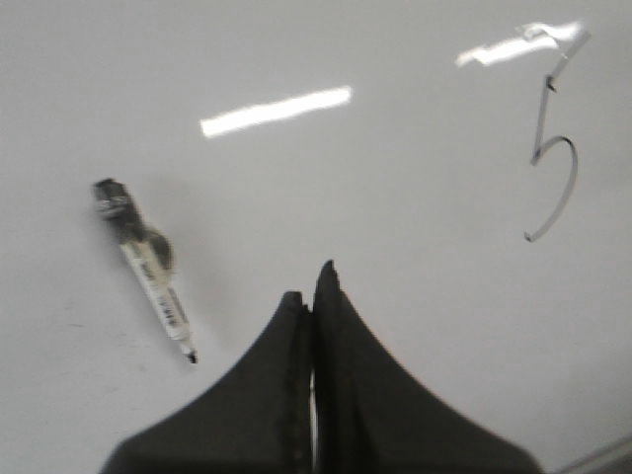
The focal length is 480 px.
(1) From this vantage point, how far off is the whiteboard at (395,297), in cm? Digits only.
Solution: 41.3
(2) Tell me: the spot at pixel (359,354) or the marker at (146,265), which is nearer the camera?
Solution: spot at pixel (359,354)
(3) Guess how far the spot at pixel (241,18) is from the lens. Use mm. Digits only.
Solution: 318
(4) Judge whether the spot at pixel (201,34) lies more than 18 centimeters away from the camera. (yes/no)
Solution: Yes
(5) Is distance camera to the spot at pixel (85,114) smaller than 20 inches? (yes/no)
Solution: Yes
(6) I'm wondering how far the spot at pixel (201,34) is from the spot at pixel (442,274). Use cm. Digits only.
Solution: 27.5
